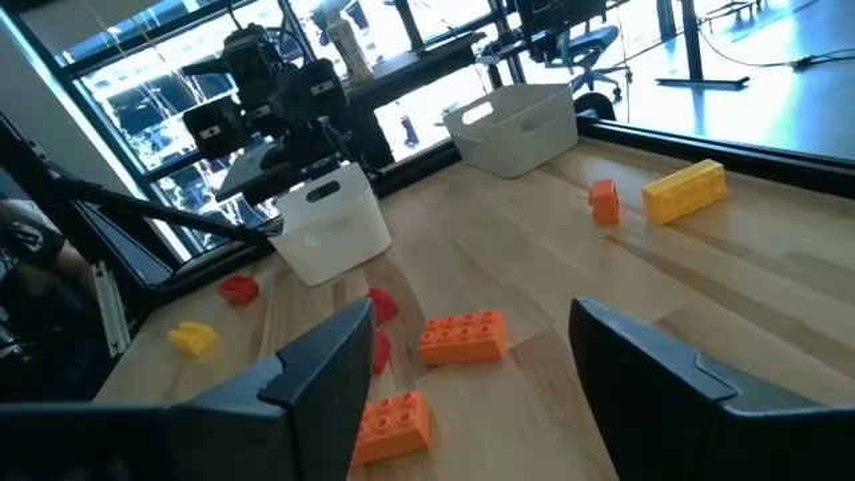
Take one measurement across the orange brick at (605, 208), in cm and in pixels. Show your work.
True size ~ 4.3 cm
Edges: (600, 180), (608, 224)
Size in the image = sqrt((608 - 600)**2 + (224 - 180)**2) = 45 px
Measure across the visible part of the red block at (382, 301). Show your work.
True size ~ 3.2 cm
Edges: (379, 289), (388, 321)
Size in the image = sqrt((388 - 379)**2 + (321 - 289)**2) = 33 px
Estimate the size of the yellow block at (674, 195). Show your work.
True size ~ 6.7 cm
Edges: (647, 208), (723, 175)
Size in the image = sqrt((723 - 647)**2 + (208 - 175)**2) = 83 px
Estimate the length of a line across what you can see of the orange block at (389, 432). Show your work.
True size ~ 3.6 cm
Edges: (381, 400), (395, 456)
Size in the image = sqrt((395 - 381)**2 + (456 - 400)**2) = 58 px
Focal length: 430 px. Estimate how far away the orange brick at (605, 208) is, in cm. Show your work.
Depth = focal length * true size / size in the image = 430 * 4.3 / 45 = 41.1 cm
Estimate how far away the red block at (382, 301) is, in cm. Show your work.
Depth = focal length * true size / size in the image = 430 * 3.2 / 33 = 41.7 cm
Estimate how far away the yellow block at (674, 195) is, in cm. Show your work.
Depth = focal length * true size / size in the image = 430 * 6.7 / 83 = 34.7 cm
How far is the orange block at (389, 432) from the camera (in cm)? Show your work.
Depth = focal length * true size / size in the image = 430 * 3.6 / 58 = 26.7 cm
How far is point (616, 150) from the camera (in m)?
0.54
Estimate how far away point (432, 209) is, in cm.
61.7
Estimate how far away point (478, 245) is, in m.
0.47
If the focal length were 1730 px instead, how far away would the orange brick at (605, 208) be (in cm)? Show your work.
Depth = focal length * true size / size in the image = 1730 * 4.3 / 45 = 165.3 cm
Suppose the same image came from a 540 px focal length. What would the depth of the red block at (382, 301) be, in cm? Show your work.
Depth = focal length * true size / size in the image = 540 * 3.2 / 33 = 52.4 cm
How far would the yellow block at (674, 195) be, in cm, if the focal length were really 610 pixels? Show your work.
Depth = focal length * true size / size in the image = 610 * 6.7 / 83 = 49.2 cm
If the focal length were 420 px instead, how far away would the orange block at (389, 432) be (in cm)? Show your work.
Depth = focal length * true size / size in the image = 420 * 3.6 / 58 = 26.1 cm
